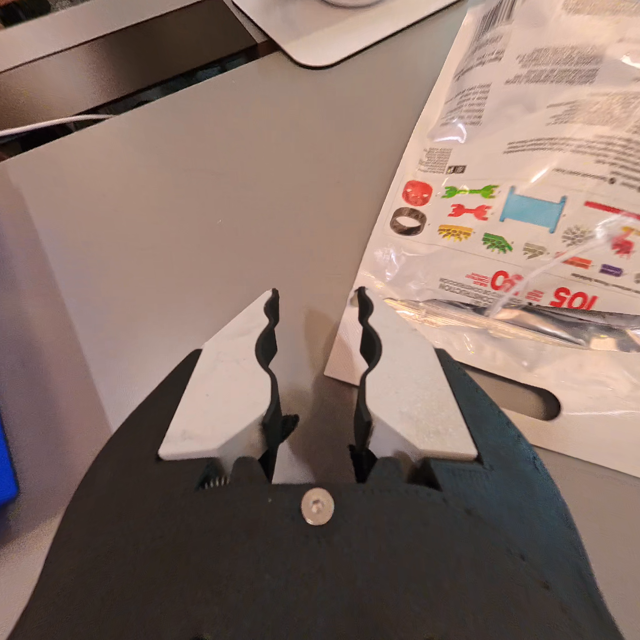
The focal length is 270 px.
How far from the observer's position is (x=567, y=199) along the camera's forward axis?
163mm

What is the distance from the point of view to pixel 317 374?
17.3cm

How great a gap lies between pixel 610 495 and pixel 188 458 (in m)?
0.225

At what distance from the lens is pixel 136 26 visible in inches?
10.86

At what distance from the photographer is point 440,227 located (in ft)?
0.589

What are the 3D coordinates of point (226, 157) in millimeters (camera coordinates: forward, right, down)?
(225, -78, -136)

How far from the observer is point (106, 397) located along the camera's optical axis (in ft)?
0.557

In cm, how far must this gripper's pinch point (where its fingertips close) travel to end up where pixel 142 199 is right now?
17.4

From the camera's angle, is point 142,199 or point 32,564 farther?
point 142,199

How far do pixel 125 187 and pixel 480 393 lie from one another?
278 mm

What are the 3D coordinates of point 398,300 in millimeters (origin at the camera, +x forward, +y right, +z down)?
(185, 54, -14)

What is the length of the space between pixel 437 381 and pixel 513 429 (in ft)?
0.068

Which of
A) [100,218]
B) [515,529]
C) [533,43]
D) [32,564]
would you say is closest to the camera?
[515,529]

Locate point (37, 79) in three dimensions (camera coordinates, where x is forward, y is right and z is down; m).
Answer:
(0.255, -0.268, -0.228)

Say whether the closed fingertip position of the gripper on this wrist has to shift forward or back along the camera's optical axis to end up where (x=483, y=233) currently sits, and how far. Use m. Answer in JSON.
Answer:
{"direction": "forward", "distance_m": 0.020}

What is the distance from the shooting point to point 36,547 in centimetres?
14.7

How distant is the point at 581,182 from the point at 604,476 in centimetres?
17.3

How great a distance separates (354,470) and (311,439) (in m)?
0.030

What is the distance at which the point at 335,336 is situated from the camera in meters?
0.181

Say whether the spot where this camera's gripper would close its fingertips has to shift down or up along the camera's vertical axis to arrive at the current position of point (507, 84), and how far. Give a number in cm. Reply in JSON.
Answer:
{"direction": "up", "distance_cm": 14.0}

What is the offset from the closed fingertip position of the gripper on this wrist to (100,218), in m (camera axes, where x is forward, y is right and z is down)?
(0.057, -0.171, -0.064)

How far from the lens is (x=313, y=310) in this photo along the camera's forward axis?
0.610ft

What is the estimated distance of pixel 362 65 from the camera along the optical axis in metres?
0.255

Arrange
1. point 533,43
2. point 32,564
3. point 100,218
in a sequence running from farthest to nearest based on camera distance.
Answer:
point 100,218 > point 533,43 > point 32,564

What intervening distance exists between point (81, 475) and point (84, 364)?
0.218 ft

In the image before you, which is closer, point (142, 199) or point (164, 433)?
point (164, 433)

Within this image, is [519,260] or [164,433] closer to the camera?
[164,433]
